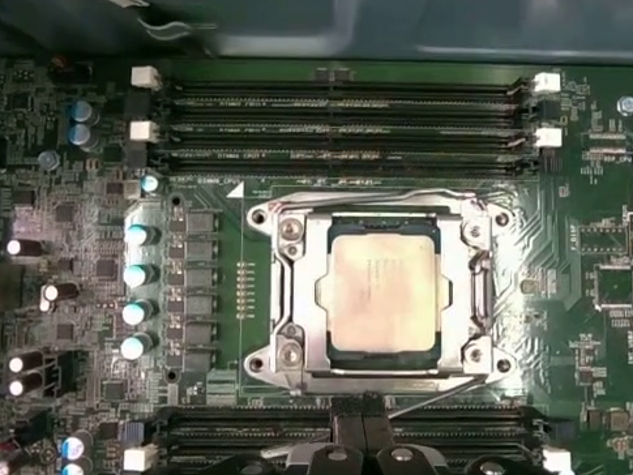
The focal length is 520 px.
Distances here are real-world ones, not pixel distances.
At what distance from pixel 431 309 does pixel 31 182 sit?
0.523ft

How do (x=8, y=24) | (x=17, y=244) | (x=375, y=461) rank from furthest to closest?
(x=17, y=244) > (x=8, y=24) > (x=375, y=461)

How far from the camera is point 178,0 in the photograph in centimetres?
16.5

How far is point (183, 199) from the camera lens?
200 millimetres

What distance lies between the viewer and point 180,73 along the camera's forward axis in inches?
7.88

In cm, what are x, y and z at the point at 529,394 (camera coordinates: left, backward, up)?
(-8.2, -19.8, -6.0)

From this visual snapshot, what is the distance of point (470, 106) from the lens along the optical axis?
0.20m

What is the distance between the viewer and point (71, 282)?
0.650 ft

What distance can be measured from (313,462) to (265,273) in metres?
0.10

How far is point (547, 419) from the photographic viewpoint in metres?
0.18

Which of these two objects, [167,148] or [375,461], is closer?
[375,461]

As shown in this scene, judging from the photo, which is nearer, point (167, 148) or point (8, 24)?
point (8, 24)

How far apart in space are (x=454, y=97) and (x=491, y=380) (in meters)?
0.11

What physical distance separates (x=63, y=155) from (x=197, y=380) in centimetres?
10.1

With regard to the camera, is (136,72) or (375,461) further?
(136,72)

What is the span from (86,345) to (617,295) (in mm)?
205

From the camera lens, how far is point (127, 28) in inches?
7.10

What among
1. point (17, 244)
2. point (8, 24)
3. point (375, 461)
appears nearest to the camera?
point (375, 461)

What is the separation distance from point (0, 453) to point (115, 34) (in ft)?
0.51

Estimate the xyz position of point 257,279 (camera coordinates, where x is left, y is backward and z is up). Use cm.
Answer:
(2.2, -19.9, -1.6)

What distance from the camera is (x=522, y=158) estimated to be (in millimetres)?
195

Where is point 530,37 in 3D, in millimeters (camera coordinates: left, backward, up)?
(-78, -182, 73)

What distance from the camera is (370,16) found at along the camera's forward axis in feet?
0.56
